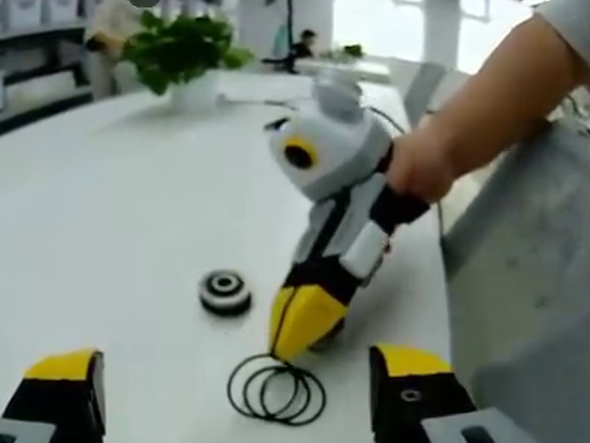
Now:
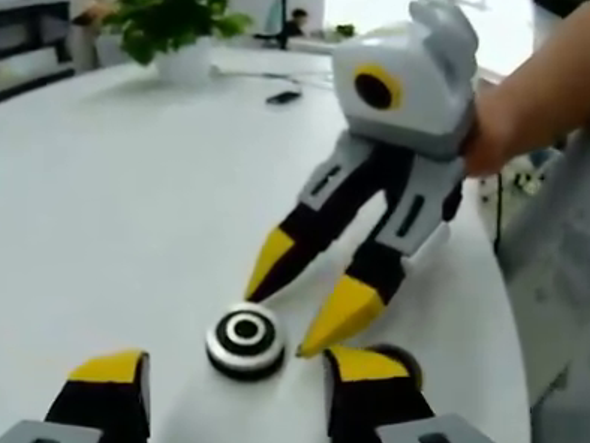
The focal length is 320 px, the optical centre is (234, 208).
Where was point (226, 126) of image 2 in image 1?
[228, 150]
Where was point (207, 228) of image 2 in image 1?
[206, 226]
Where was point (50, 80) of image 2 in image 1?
[70, 104]
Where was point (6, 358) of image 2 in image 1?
[61, 309]
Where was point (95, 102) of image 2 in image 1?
[116, 128]
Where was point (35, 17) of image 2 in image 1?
[53, 41]
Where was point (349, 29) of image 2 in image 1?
[357, 48]
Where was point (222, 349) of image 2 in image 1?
[208, 294]
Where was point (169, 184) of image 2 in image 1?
[180, 197]
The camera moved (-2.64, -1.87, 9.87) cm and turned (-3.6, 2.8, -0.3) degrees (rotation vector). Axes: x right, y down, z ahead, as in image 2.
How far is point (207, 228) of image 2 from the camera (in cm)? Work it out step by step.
In image 1: (206, 226)
Lens distortion: small
Without the rotation = (206, 226) rotated by (3.6, -2.8, 0.3) degrees = (190, 206)
Parallax in y = 206 - 228 = -22 px
Pixels from centre = 206 - 208 = -2 px
Depth = (focal length * move down - pixels from centre * move ahead) / parallax = (320 * (-1.87) - (-2) * 9.87) / (-22) = (-598.4 - (-19.74)) / (-22) = -578.66 / (-22) = 26.3 cm
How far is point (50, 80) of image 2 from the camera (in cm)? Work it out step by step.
In image 1: (70, 104)
Lens distortion: too large to triangulate
Depth by eye ≈ 211.2 cm
